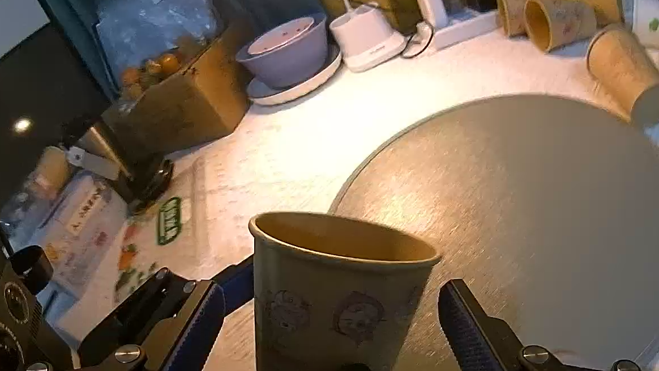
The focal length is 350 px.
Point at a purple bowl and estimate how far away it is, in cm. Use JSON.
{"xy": [290, 53], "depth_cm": 49.1}
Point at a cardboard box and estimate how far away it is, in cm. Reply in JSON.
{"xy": [195, 106], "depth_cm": 50.7}
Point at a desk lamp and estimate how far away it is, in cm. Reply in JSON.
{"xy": [365, 37], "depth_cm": 52.6}
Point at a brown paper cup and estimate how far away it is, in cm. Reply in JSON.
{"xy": [337, 285], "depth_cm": 9.4}
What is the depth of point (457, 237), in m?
0.243
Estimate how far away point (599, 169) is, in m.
0.217
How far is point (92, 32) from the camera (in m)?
0.530
